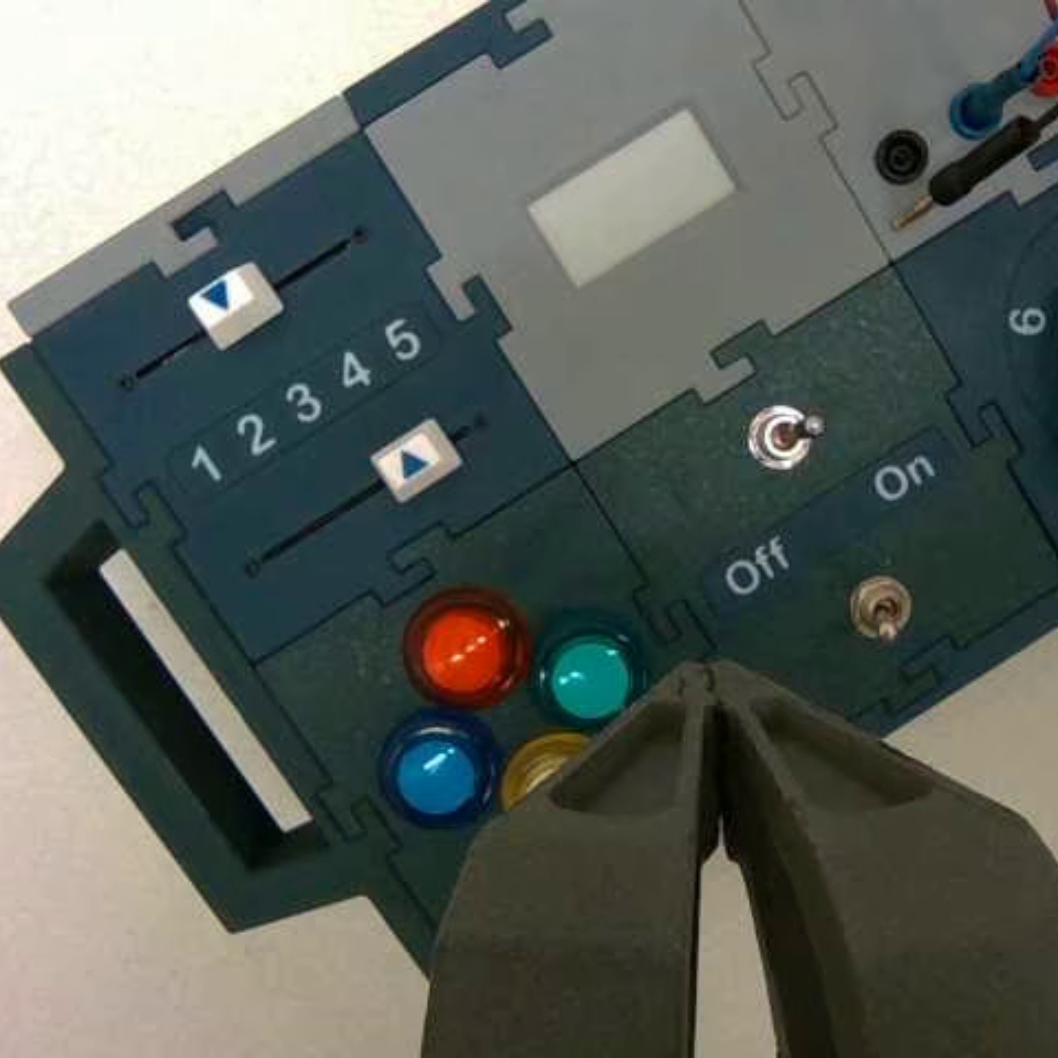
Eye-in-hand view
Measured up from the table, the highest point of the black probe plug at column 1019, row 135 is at 12.0cm.
